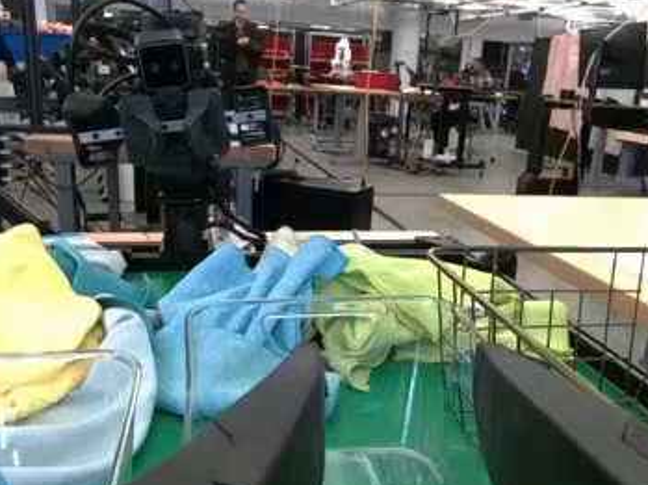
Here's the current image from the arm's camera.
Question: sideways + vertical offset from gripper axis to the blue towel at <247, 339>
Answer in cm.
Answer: The gripper should go 8.4 cm left and 16.2 cm down.

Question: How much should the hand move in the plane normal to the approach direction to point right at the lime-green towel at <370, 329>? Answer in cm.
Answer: Shift 1.8 cm right and 17.1 cm down.

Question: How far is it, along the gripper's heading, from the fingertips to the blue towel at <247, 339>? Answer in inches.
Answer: Looks like 13.7 in.

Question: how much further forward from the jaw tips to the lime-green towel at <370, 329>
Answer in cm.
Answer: I'd say 38.6 cm.

